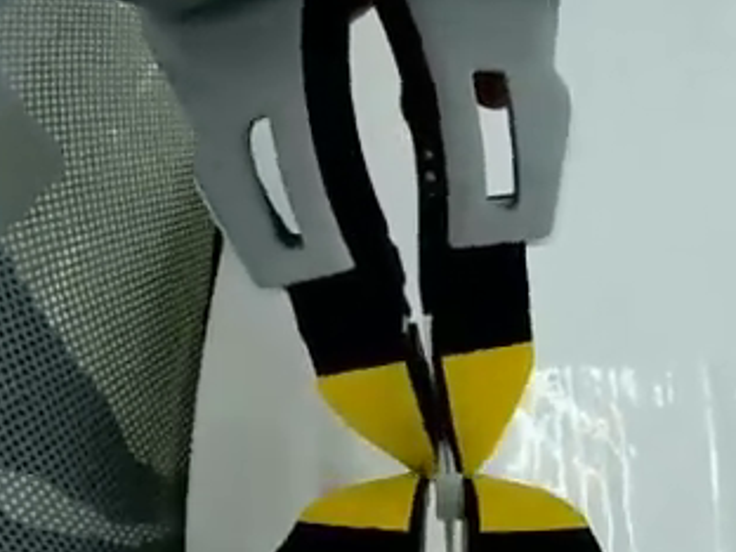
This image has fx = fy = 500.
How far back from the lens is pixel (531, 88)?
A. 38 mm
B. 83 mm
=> B. 83 mm
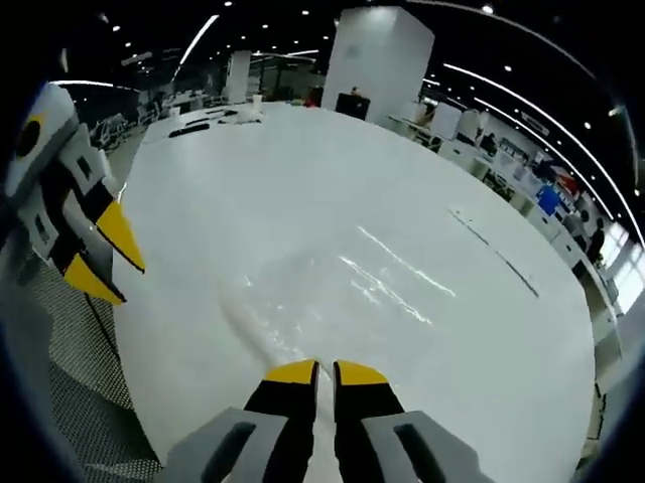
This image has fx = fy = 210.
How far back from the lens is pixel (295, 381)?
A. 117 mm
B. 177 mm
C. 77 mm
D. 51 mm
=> C. 77 mm
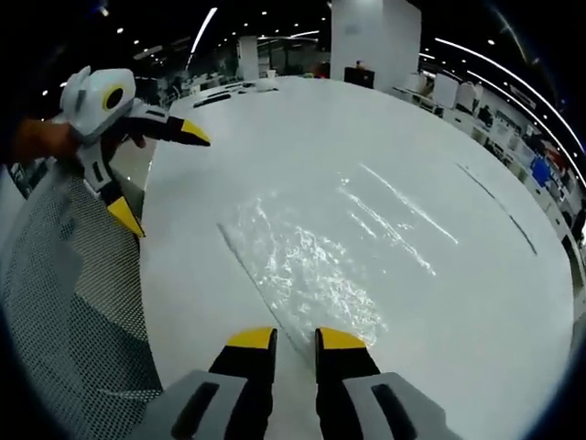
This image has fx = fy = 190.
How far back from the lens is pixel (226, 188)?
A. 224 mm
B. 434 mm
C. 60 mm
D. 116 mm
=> A. 224 mm
